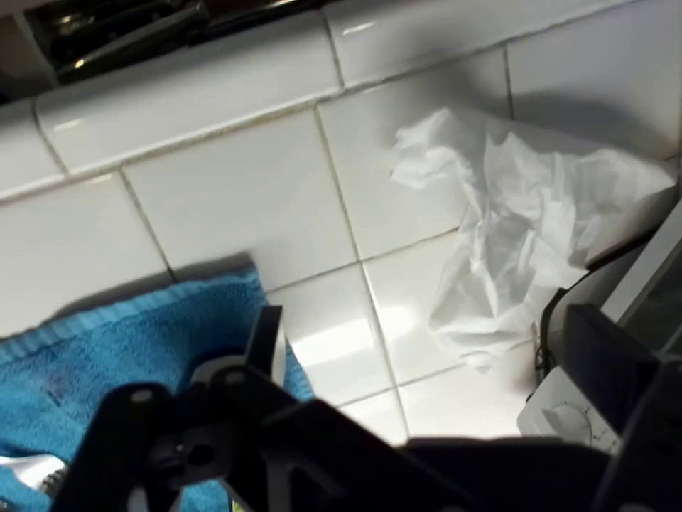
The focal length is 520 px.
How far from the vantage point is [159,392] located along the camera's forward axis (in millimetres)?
110

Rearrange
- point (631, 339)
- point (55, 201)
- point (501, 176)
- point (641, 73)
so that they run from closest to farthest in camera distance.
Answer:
1. point (631, 339)
2. point (55, 201)
3. point (501, 176)
4. point (641, 73)

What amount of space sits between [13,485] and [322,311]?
0.245m

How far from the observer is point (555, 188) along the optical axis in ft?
1.029

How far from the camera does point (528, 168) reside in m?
0.306

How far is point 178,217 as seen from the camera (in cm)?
29.9

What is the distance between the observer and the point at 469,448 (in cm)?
9.5

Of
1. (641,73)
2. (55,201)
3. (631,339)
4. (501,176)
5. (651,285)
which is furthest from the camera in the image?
(651,285)

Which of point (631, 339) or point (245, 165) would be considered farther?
point (245, 165)

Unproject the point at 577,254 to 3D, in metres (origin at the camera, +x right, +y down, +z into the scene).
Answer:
(0.160, -0.001, 0.357)

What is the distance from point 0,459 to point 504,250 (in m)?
0.352

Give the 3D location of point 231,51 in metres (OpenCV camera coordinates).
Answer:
(-0.058, -0.109, 0.277)

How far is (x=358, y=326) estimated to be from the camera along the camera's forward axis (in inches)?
14.15

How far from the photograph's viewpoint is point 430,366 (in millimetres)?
390

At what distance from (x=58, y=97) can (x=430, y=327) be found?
27.0 cm

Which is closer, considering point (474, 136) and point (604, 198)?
point (474, 136)

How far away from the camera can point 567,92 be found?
322mm

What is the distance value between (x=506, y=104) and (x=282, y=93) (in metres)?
0.136

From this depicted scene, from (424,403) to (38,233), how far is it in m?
0.291

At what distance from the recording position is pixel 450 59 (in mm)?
298

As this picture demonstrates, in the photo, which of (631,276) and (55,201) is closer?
(55,201)

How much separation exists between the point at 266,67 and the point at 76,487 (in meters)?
0.239

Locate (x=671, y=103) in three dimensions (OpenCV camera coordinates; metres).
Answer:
(0.212, -0.098, 0.341)
